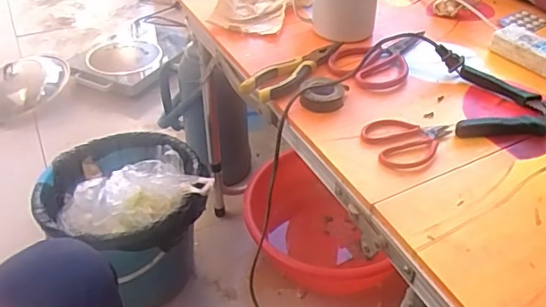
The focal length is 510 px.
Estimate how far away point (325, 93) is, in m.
0.627
